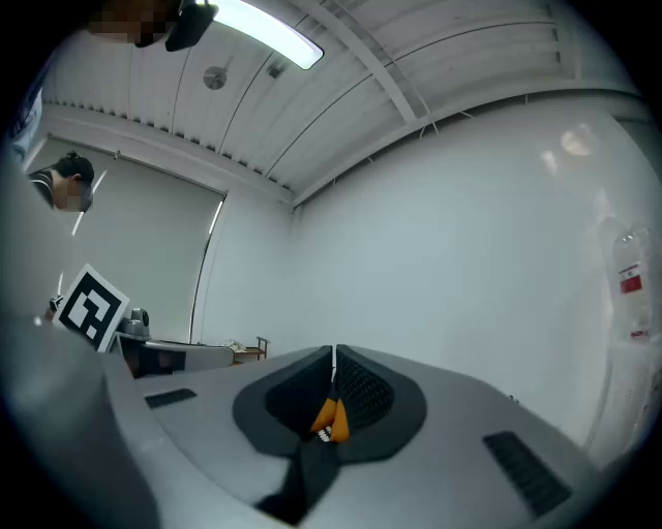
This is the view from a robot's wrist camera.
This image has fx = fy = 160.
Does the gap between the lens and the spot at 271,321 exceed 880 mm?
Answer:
yes
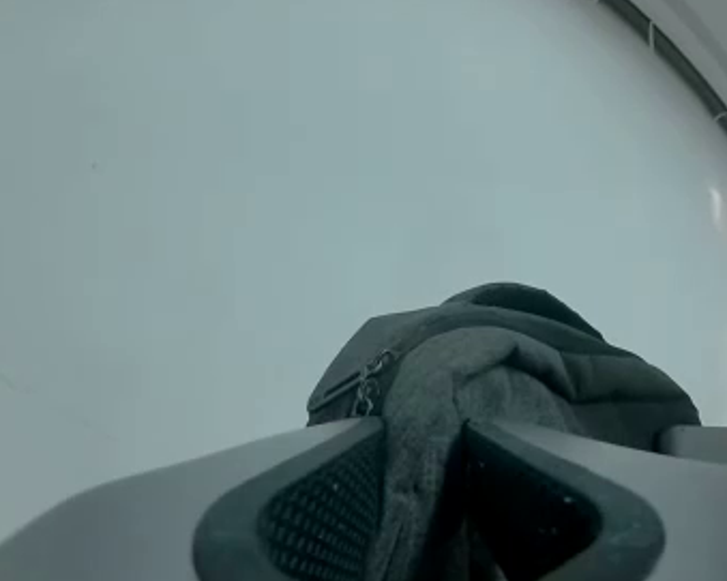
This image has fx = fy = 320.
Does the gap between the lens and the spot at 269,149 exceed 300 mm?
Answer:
yes
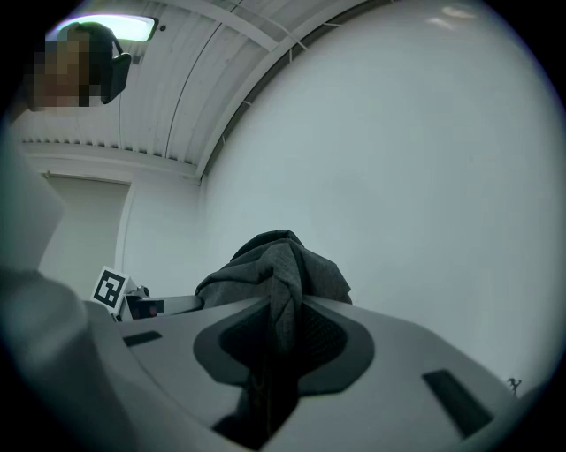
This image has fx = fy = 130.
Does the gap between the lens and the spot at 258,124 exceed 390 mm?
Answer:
yes
